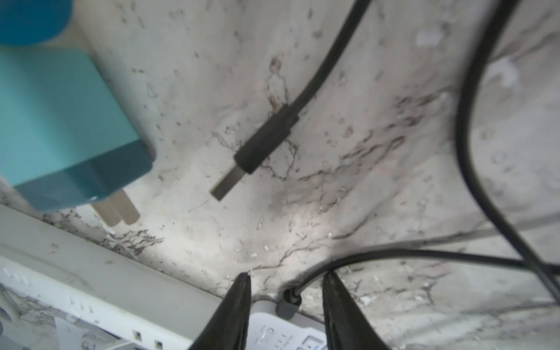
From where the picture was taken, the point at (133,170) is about 7.6cm away.
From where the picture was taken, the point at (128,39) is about 6.5cm away.
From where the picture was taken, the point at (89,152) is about 6.3cm away.
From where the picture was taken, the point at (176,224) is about 10.4cm away.
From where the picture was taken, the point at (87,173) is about 6.4cm away.
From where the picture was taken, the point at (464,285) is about 8.2cm away.
